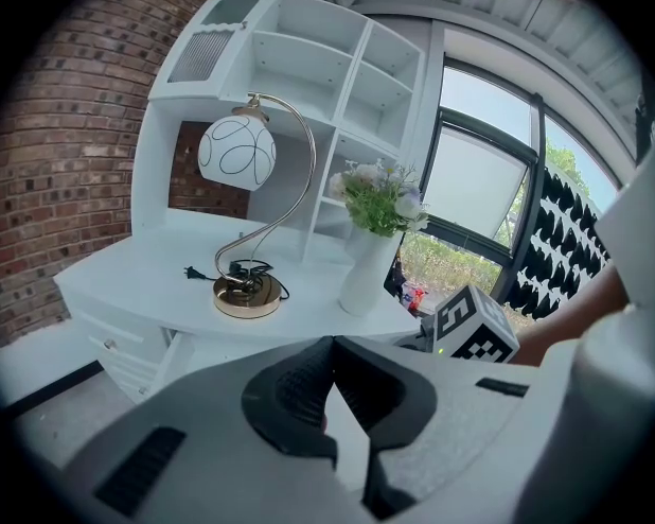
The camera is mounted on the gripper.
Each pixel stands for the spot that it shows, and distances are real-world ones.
| range point 260,116 to point 293,189 | 0.775 metres. |
| est. distance point 421,243 to point 273,234 | 1.132 metres. |
| farther one between point 293,189 and point 260,116 | Point 293,189. |
